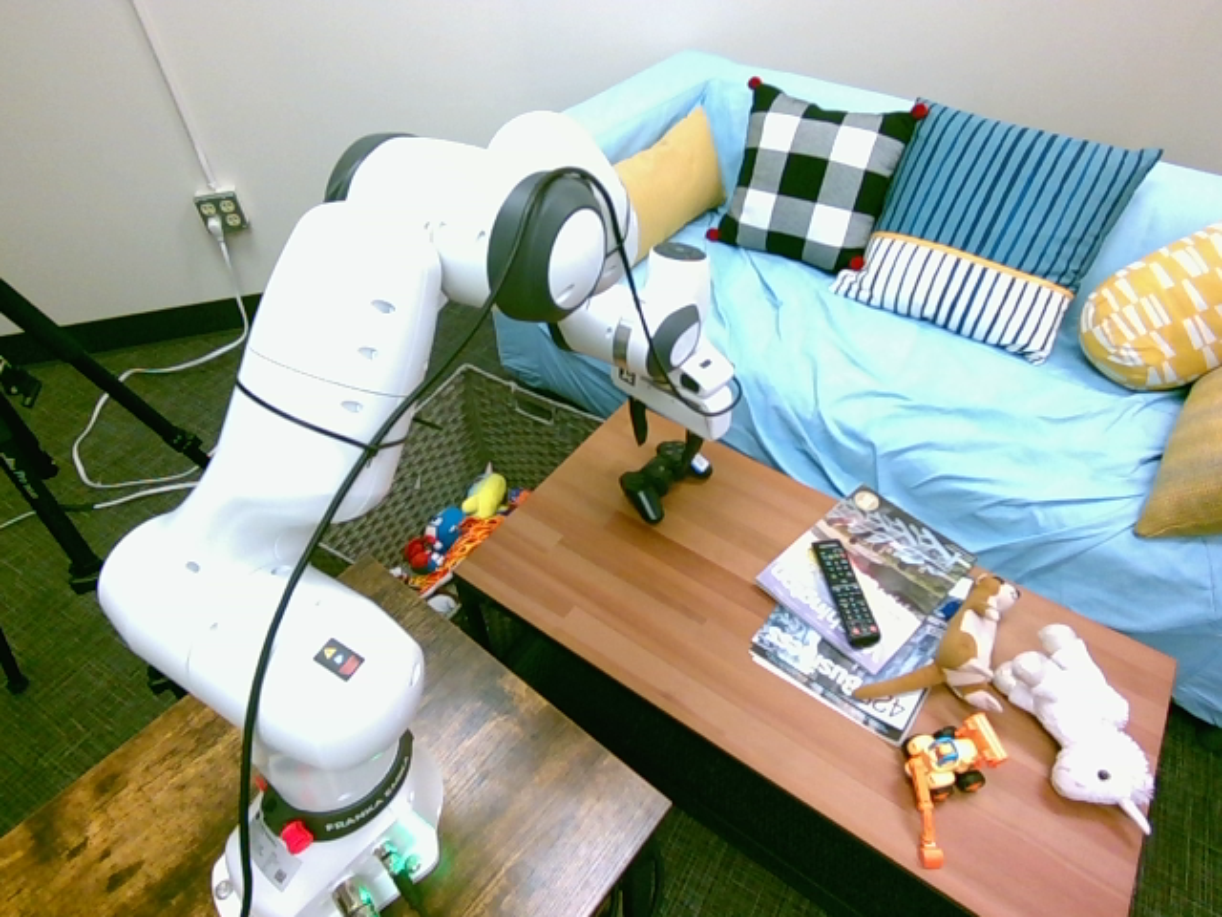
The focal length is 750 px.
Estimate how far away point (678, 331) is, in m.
0.875
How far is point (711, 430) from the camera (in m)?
1.018
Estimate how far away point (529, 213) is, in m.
0.479
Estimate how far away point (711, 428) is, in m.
1.015
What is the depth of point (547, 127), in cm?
57.7
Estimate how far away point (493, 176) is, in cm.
49.7
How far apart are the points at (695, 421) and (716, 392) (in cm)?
5.7
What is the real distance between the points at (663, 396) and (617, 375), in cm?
9.1
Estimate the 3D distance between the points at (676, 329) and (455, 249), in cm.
41.5
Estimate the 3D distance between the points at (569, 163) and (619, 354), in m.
0.340
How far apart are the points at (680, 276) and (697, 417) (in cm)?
21.2
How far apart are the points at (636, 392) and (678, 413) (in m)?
0.081
